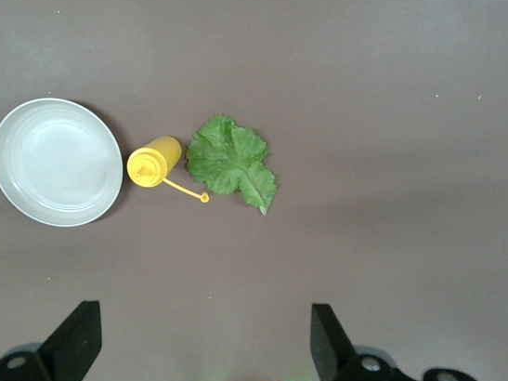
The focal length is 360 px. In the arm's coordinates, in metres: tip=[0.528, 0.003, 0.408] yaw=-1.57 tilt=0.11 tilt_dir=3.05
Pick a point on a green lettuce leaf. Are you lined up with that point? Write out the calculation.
Green lettuce leaf: at (225, 153)
Where the gripper would land: (225, 162)
Offset right in the picture ≈ 0.000 m
Offset up in the picture ≈ 0.014 m
Picture right, in the arm's axes = (cos(yaw), sin(yaw)) = (cos(-1.57), sin(-1.57)) = (0.001, -1.000)
Picture up, in the arm's axes = (-sin(yaw), cos(yaw)) = (1.000, 0.001)
Move = offset right × picture right + offset up × picture up = 0.000 × (0.001, -1.000) + 0.014 × (1.000, 0.001) = (0.014, 0.000) m
Target = tip + move = (0.528, 0.003) + (0.014, 0.000) = (0.542, 0.003) m
Distance to move = √(0.014² + 0.000²) = 0.014 m
Lined up (within 0.02 m)? 0.014 < 0.02, so yes
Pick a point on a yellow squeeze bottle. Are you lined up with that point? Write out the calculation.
Yellow squeeze bottle: at (152, 161)
Where the gripper would land: (225, 162)
Offset right in the picture ≈ -0.080 m
Offset up in the picture ≈ 0.027 m
Picture right, in the arm's axes = (cos(yaw), sin(yaw)) = (cos(-1.57), sin(-1.57)) = (0.001, -1.000)
Picture up, in the arm's axes = (-sin(yaw), cos(yaw)) = (1.000, 0.001)
Move = offset right × picture right + offset up × picture up = -0.080 × (0.001, -1.000) + 0.027 × (1.000, 0.001) = (0.027, 0.080) m
Target = tip + move = (0.528, 0.003) + (0.027, 0.080) = (0.555, 0.083) m
Distance to move = √(0.027² + 0.080²) = 0.084 m
Lined up (within 0.02 m)? 0.084 ≥ 0.02, so no
